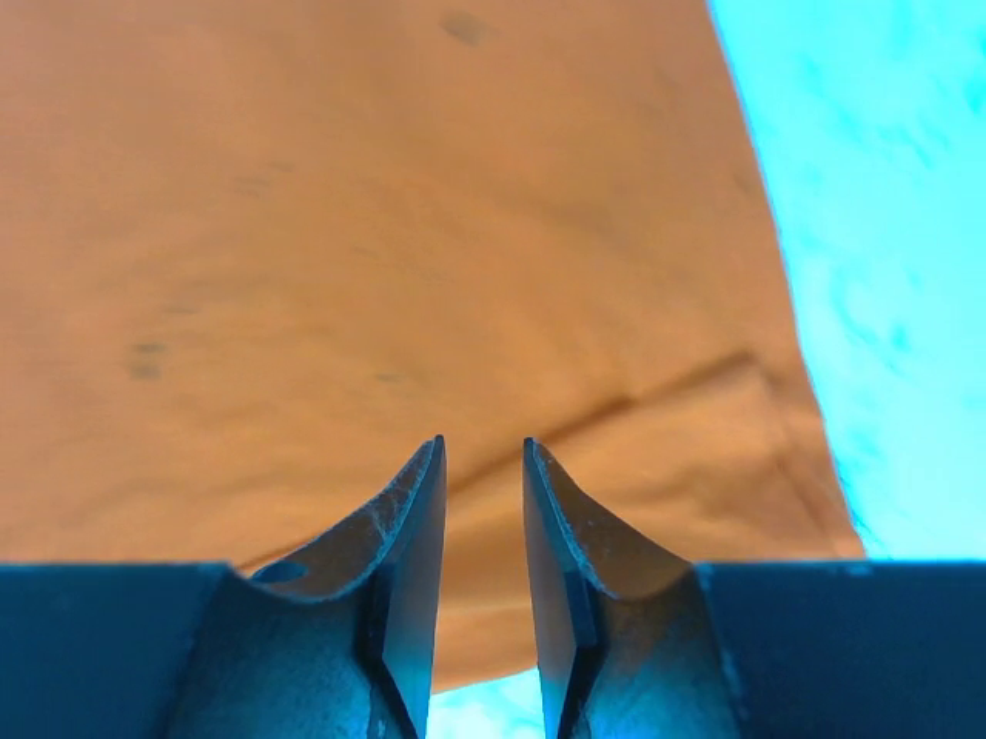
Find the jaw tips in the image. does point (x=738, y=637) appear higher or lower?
lower
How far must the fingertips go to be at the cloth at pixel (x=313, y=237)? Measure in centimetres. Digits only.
11.0
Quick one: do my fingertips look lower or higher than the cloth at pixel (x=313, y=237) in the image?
lower
